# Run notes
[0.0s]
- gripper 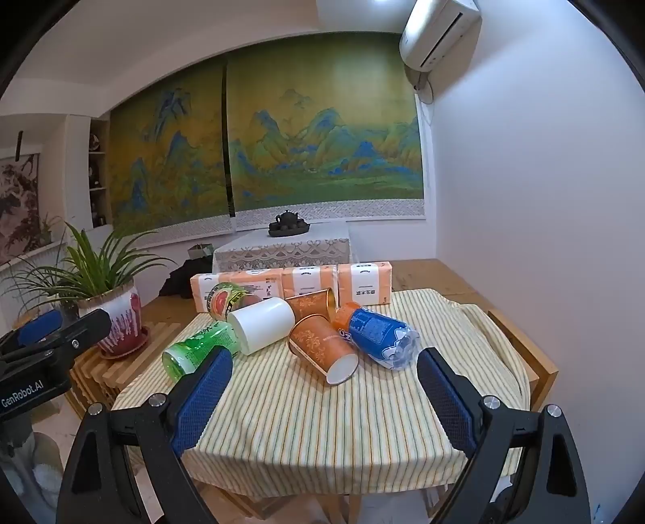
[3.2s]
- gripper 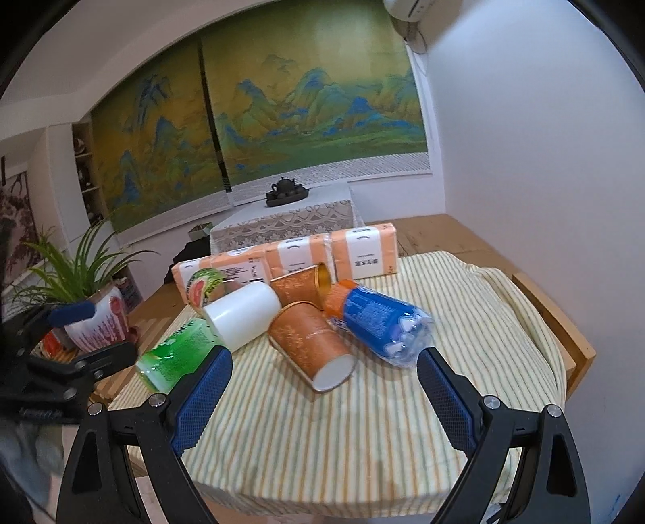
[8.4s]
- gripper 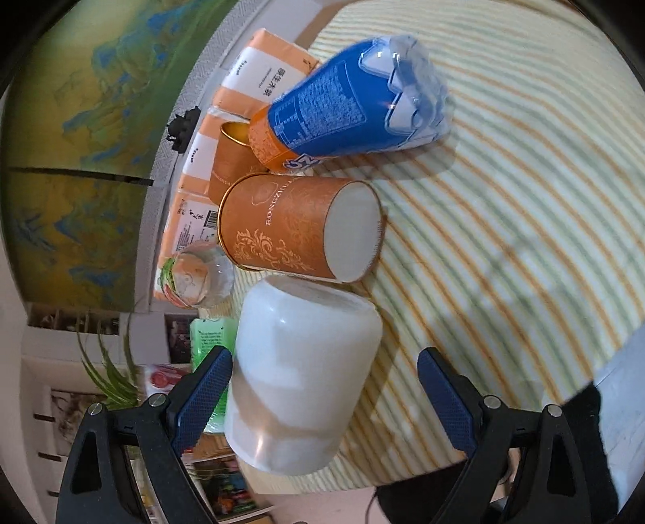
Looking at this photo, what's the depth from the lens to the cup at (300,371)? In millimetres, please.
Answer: Around 99 mm
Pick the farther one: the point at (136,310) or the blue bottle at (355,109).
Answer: The point at (136,310)
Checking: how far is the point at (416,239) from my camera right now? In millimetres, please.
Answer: Around 126 mm
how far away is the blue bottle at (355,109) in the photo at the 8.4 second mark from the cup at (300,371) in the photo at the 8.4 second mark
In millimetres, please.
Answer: Around 117 mm
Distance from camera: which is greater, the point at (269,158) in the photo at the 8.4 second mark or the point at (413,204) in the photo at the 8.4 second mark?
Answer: The point at (269,158) in the photo at the 8.4 second mark
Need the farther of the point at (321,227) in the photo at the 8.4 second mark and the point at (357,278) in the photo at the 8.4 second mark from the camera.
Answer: The point at (357,278) in the photo at the 8.4 second mark
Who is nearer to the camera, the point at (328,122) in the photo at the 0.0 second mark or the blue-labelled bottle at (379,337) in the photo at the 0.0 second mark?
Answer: The blue-labelled bottle at (379,337) in the photo at the 0.0 second mark
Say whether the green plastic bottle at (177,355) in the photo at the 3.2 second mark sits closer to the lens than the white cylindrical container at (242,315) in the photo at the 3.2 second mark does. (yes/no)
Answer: Yes
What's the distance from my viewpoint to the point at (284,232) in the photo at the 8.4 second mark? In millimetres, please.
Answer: Around 117 mm
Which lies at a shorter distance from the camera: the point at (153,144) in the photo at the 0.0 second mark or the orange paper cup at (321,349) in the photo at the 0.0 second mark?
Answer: The orange paper cup at (321,349) in the photo at the 0.0 second mark
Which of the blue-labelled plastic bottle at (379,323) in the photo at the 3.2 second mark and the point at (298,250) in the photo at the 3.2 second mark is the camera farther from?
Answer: The point at (298,250) in the photo at the 3.2 second mark
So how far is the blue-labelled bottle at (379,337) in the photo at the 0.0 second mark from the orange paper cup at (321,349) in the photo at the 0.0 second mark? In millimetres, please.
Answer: Around 79 mm
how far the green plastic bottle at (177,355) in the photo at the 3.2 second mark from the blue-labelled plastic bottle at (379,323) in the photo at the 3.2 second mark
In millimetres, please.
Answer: Around 242 mm
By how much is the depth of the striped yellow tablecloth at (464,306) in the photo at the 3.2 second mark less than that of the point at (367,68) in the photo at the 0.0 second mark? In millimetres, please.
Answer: 1075 mm
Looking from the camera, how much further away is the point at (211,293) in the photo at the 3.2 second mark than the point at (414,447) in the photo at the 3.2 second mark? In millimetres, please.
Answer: Around 175 mm
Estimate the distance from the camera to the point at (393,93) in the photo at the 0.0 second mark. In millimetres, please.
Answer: Around 1453 mm
